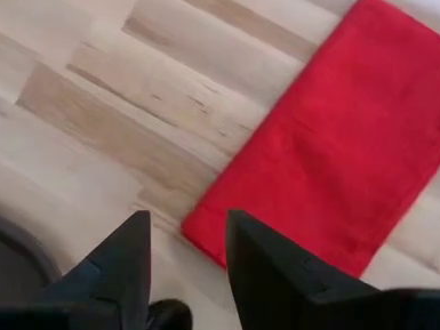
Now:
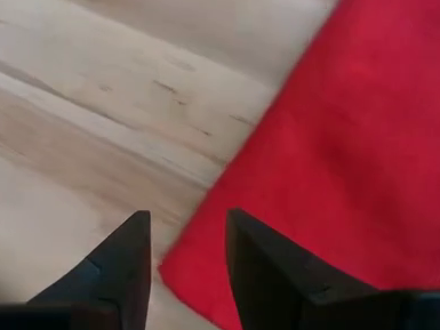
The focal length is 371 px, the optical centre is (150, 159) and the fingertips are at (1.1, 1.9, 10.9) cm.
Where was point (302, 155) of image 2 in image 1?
[283, 154]
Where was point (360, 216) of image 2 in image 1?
[318, 195]
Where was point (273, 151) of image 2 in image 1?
[265, 150]
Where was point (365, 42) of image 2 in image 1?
[324, 88]
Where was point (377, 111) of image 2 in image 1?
[331, 130]
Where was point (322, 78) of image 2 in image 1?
[298, 107]
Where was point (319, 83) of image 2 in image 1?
[296, 109]
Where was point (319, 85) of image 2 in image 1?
[296, 110]
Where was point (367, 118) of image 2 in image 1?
[325, 133]
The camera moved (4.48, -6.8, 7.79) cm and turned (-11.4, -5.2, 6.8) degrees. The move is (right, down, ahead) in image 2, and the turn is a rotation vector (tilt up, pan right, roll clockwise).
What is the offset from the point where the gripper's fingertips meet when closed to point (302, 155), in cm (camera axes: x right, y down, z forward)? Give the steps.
Same point in image 1: (283, 154)
Lens distortion: small
Corrected for the turn = (283, 154) rotated by (11.4, 5.2, -6.8) degrees = (321, 58)
Parallax in y = 58 - 155 = -97 px
Pixels from centre = 58 - 159 = -101 px
Depth = (focal length * move down - pixels from centre * move ahead) / parallax = (371 * (-6.8) - (-101) * 7.79) / (-97) = (-2522.8 - (-786.79)) / (-97) = -1736.01 / (-97) = 17.9 cm
Right of the camera = (x - centre x) * depth / focal length = (302 - 150) * 17.9 / 371 = 7.3 cm
Down from the camera = (y - centre y) * depth / focal length = (155 - 159) * 17.9 / 371 = -0.2 cm
From the fingertips = (right, down, depth) - fingertips = (7.3, -0.2, 17.9) - (1.1, 1.9, 10.9) = (6.2, -2.1, 7.0) cm
Would closing now pinch that exact spot? no
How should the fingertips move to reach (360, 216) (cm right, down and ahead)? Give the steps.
Same point in image 1: (318, 195)
Lens distortion: small
Corrected for the turn = (318, 195) rotated by (11.4, 5.2, -6.8) degrees = (360, 98)
Parallax in y = 98 - 216 = -118 px
Pixels from centre = 98 - 159 = -61 px
Depth = (focal length * move down - pixels from centre * move ahead) / parallax = (371 * (-6.8) - (-61) * 7.79) / (-118) = (-2522.8 - (-475.19)) / (-118) = -2047.61 / (-118) = 17.4 cm
Right of the camera = (x - centre x) * depth / focal length = (360 - 150) * 17.4 / 371 = 9.8 cm
Down from the camera = (y - centre y) * depth / focal length = (216 - 159) * 17.4 / 371 = 2.7 cm
From the fingertips = (right, down, depth) - fingertips = (9.8, 2.7, 17.4) - (1.1, 1.9, 10.9) = (8.7, 0.8, 6.5) cm
Would closing now pinch that exact spot? no
